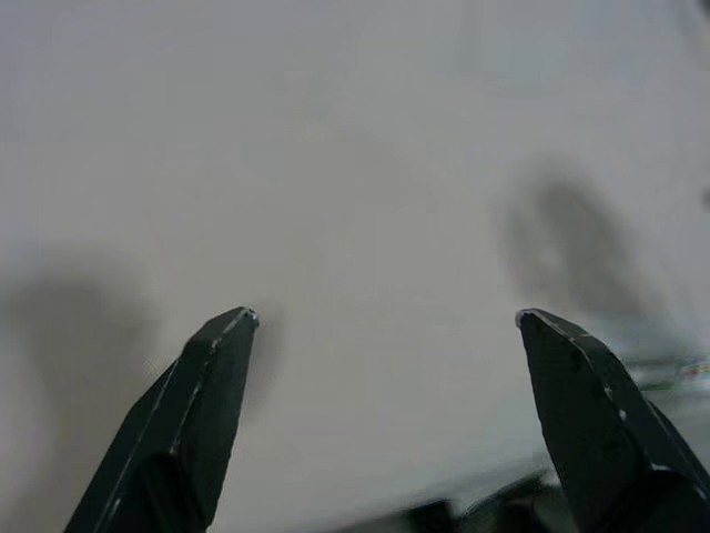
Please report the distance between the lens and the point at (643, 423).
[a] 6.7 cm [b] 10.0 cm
a

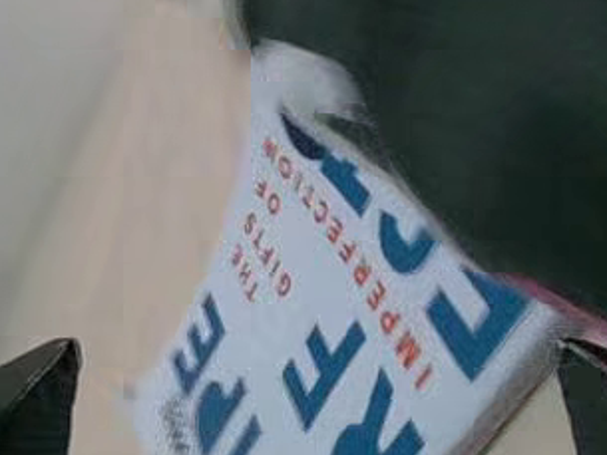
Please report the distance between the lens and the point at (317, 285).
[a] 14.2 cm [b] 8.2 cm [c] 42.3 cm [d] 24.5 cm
d

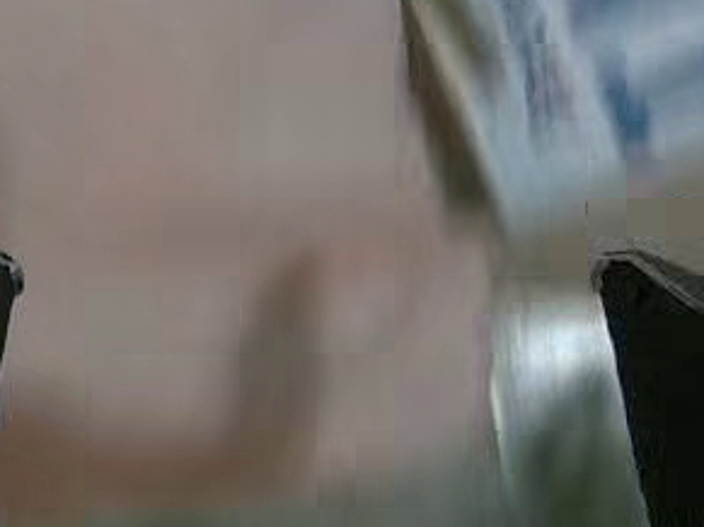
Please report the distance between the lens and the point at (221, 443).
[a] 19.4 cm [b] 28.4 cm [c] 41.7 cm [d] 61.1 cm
a

